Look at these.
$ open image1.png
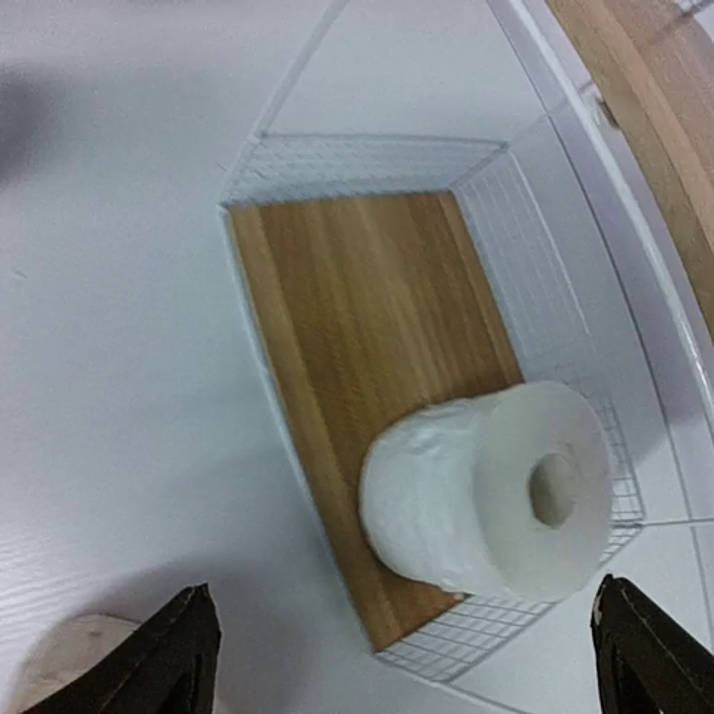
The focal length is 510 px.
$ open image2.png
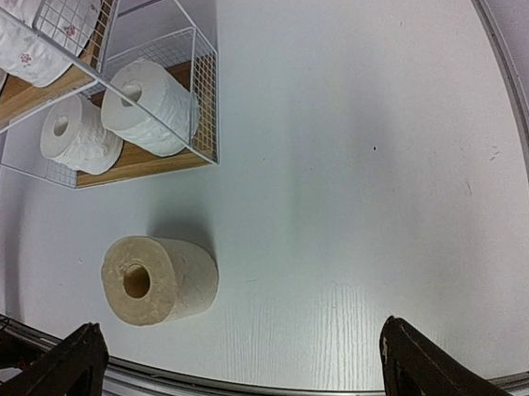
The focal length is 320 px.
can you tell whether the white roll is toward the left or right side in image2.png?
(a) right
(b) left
b
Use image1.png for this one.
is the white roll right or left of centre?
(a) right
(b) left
a
